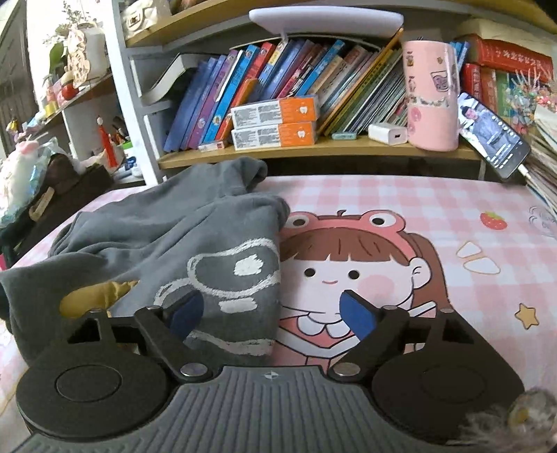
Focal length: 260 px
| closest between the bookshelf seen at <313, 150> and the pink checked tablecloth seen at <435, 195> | the pink checked tablecloth |
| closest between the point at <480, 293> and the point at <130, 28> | the point at <480, 293> |
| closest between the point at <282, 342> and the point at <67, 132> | the point at <282, 342> |
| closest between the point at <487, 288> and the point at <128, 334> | the point at <128, 334> |
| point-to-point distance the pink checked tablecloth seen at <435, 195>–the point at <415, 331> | 277 millimeters |
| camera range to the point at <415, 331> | 74 millimeters |
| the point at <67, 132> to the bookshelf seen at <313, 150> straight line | 807 millimeters |
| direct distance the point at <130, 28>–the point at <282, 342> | 597 millimeters |
